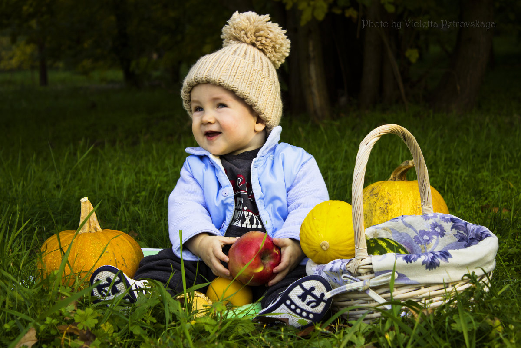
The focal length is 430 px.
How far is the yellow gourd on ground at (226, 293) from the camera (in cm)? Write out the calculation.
Endpoints: (207, 288), (252, 298)
True size ≈ 23.8 cm
Size in the image = √((252 - 207)² + (298 - 288)²) = 46 px
Depth = focal length × true size / size in the image = 430 × 23.8 / 46 = 222.5 cm
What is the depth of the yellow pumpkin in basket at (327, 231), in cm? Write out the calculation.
Endpoints: (326, 200), (326, 263)
True size ≈ 29.5 cm
Size in the image = 263 - 200 = 63 px
Depth = focal length × true size / size in the image = 430 × 29.5 / 63 = 201.3 cm
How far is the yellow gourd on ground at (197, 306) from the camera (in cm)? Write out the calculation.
Endpoints: (183, 294), (204, 314)
True size ≈ 13.7 cm
Size in the image = √((204 - 183)² + (314 - 294)²) = 29 px
Depth = focal length × true size / size in the image = 430 × 13.7 / 29 = 203.1 cm
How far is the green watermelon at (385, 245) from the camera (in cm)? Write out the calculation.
Endpoints: (367, 251), (407, 249)
True size ≈ 19.0 cm
Size in the image = √((407 - 367)² + (251 - 249)²) = 40 px
Depth = focal length × true size / size in the image = 430 × 19.0 / 40 = 204.2 cm
